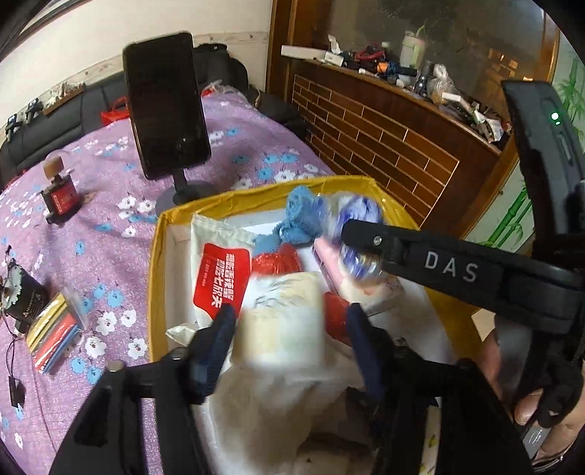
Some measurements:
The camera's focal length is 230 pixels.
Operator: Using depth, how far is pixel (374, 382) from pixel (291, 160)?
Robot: 292 mm
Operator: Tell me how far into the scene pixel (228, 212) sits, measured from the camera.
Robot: 219 mm
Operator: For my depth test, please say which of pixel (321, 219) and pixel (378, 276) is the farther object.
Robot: pixel (321, 219)
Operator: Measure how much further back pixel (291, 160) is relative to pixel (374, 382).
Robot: 242 mm
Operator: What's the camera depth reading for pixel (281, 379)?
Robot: 103 mm
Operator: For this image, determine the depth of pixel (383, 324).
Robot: 175 mm
